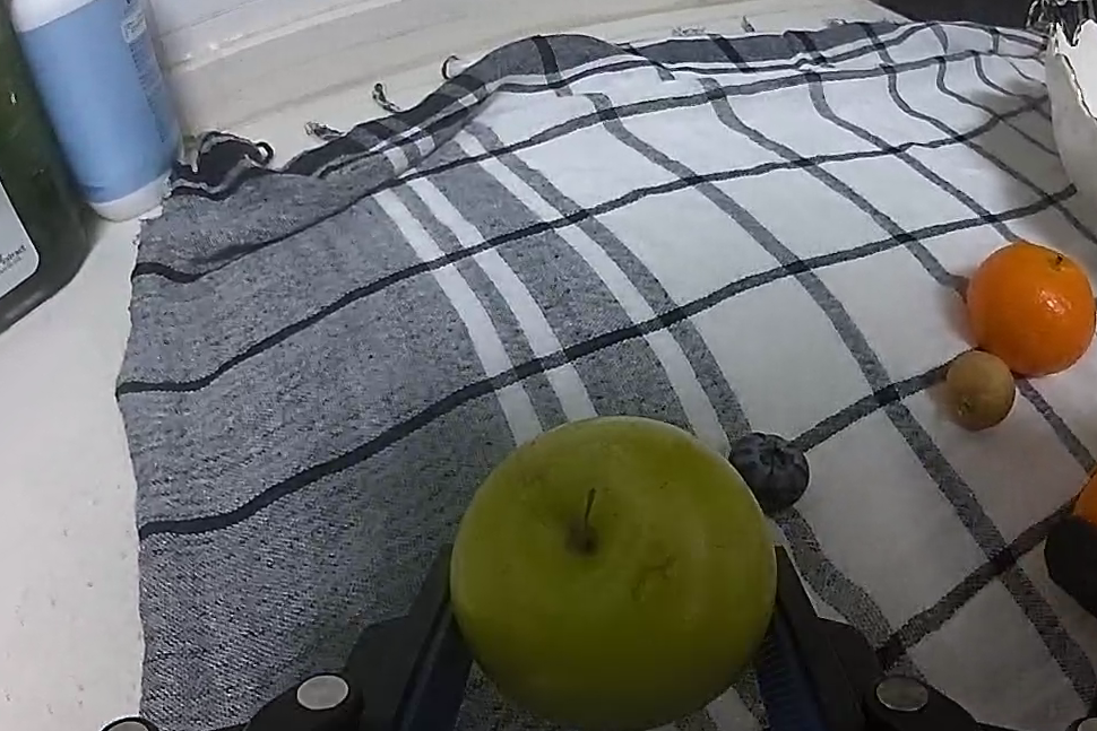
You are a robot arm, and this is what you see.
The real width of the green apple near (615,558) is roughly 4.4 cm.
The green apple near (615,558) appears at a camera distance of 8.6 cm.
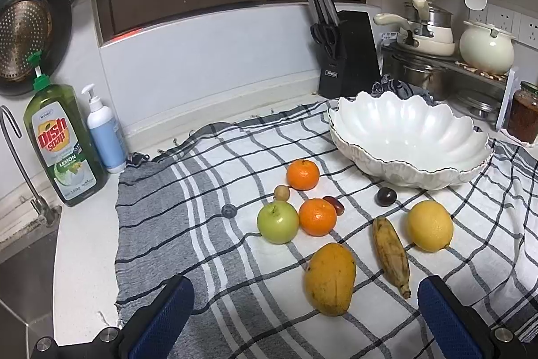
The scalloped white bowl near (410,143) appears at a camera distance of 49.2 cm.
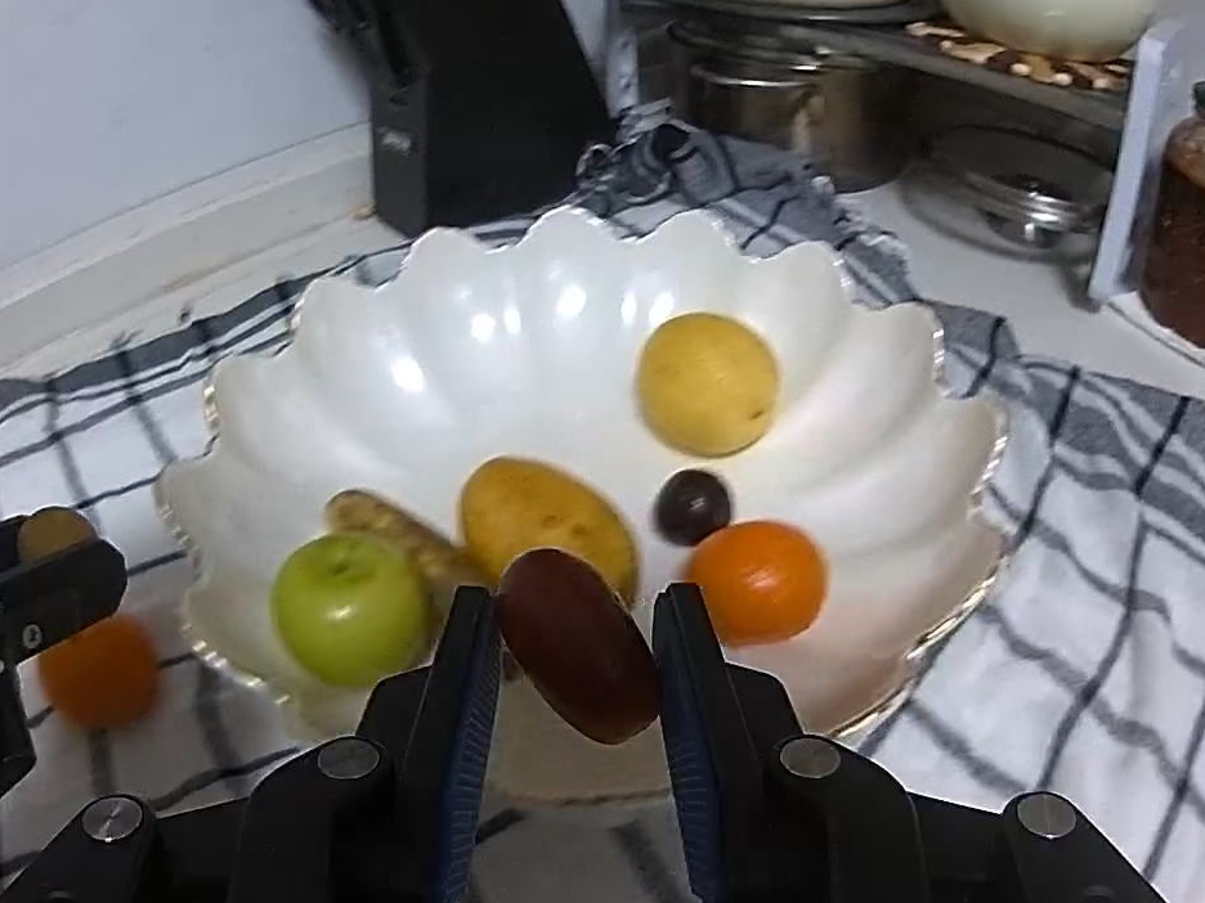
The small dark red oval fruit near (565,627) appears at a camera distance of 11.1 cm.
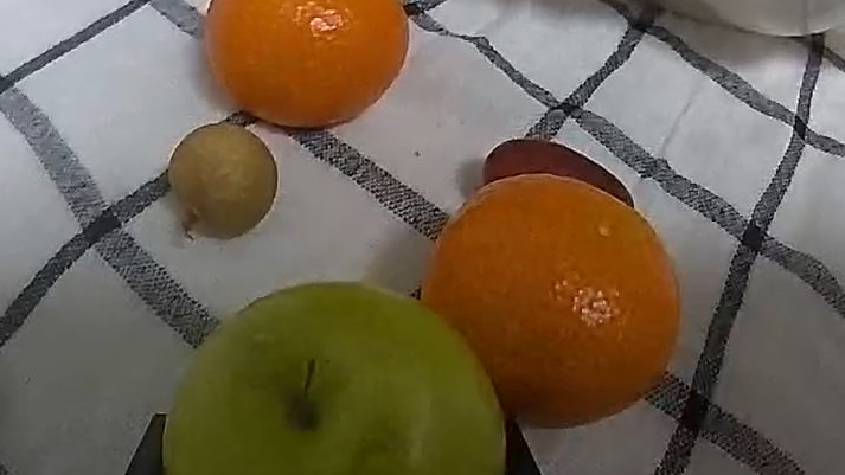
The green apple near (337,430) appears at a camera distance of 8.6 cm.
